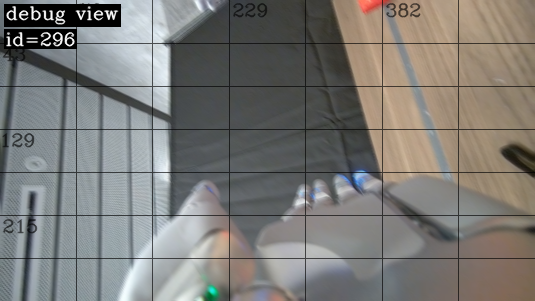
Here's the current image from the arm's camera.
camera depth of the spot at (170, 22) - 40.0 inches
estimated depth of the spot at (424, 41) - 8.3 inches
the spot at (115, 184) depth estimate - 50.3 inches
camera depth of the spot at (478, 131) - 6.5 inches
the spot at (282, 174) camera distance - 26.7 inches
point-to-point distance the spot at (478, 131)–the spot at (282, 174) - 21.1 inches
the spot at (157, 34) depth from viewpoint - 42.2 inches
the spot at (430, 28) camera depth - 7.8 inches
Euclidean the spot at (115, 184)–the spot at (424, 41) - 65.1 inches
